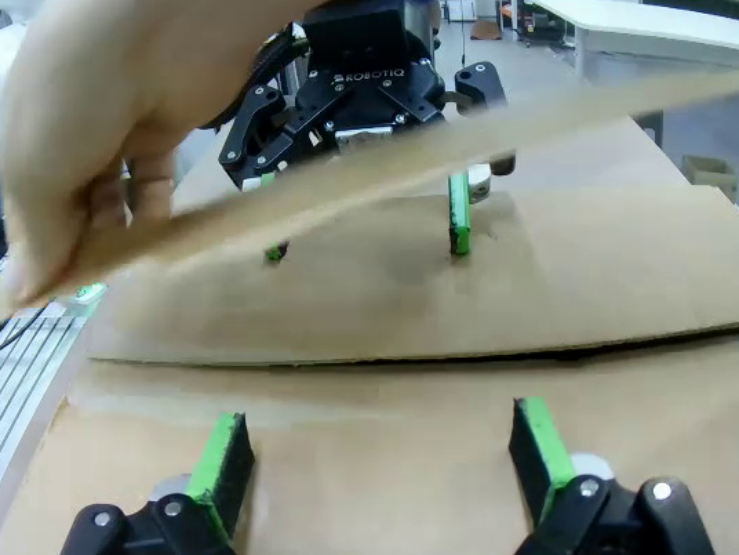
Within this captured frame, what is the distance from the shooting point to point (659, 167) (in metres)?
0.489

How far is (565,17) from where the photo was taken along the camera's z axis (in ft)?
4.149

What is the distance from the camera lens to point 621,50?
1.204m

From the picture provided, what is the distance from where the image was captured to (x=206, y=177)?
578 millimetres

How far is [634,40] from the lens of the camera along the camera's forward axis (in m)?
1.172

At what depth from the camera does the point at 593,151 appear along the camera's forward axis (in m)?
0.531

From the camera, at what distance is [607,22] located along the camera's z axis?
1.204 meters

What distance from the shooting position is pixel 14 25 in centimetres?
43.0
